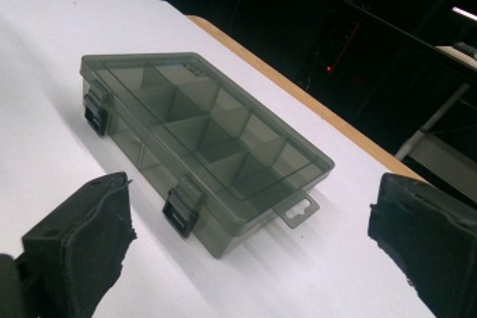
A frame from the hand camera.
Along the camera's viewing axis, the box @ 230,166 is 236 mm out.
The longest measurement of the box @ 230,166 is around 216 mm.
